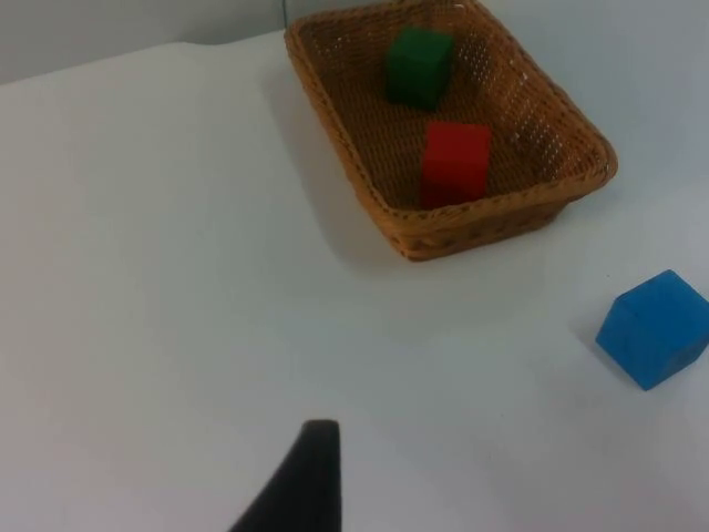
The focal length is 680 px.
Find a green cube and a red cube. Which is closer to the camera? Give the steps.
Green cube: pixel (419, 55), depth ≈ 59.4 cm
Red cube: pixel (456, 157), depth ≈ 50.5 cm
Compare the depths: 50.5 < 59.4
Closer: red cube
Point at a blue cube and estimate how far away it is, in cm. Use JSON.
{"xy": [654, 333], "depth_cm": 42.5}
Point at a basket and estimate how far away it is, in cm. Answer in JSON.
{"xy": [550, 157], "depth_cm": 55.9}
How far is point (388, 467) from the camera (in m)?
0.417
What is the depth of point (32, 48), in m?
0.654
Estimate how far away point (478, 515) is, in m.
0.398
